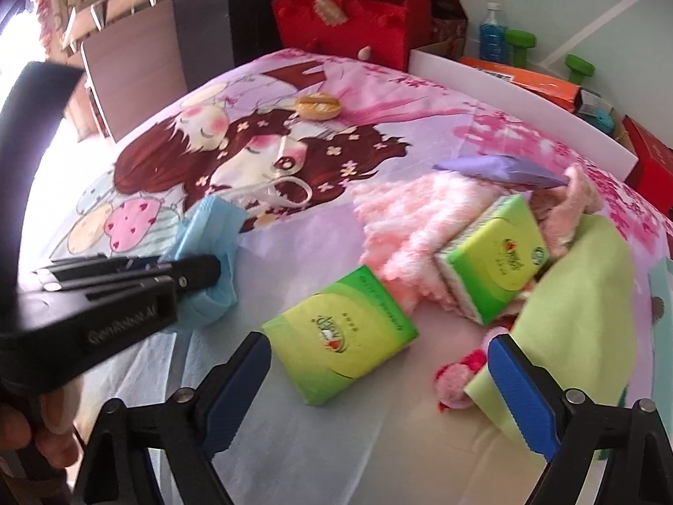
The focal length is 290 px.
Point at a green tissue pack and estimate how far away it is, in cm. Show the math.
Pixel: (349, 328)
Edges: (315, 294), (365, 374)
Size in the image = sqrt((365 - 315)**2 + (374 - 294)**2) = 94 px
True size ~ 4.4 cm
Distance from the camera = focal length * true size / size in the image = 290 * 4.4 / 94 = 13.6 cm
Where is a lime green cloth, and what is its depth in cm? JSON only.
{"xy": [574, 328], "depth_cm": 11.0}
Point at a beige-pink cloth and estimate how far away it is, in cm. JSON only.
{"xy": [409, 221], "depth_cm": 16.3}
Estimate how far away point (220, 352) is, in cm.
13.9
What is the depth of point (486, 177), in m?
0.170
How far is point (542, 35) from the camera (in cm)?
44.2
